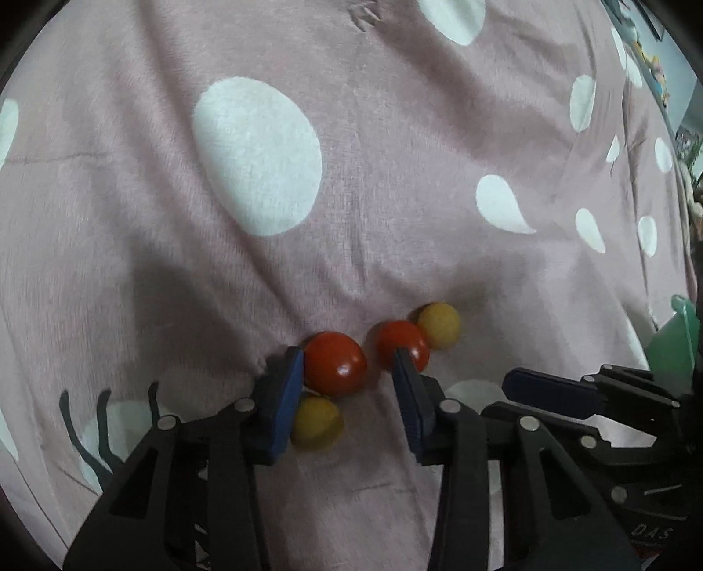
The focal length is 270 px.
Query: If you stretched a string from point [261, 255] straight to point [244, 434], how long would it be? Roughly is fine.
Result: The distance is about 7 cm.
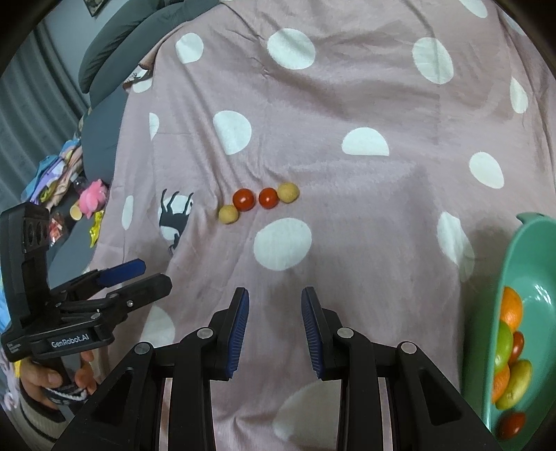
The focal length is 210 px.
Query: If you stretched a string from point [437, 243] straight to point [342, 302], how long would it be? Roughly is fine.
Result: The distance is about 10 cm.
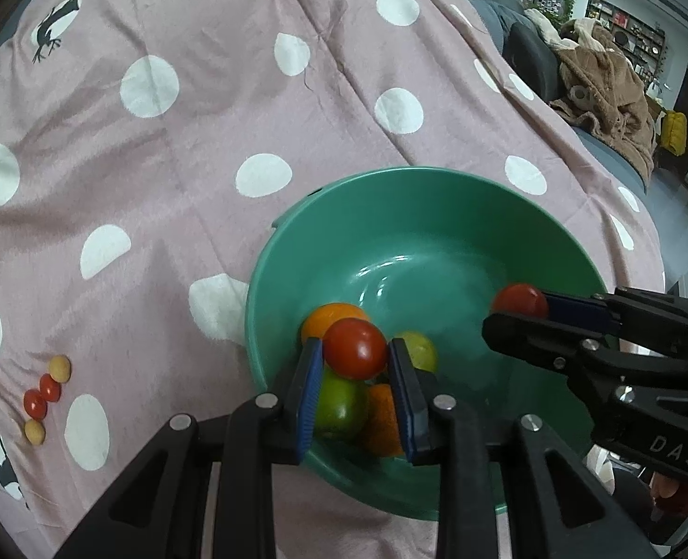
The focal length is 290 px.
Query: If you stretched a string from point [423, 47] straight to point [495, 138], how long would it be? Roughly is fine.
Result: The distance is about 17 cm.
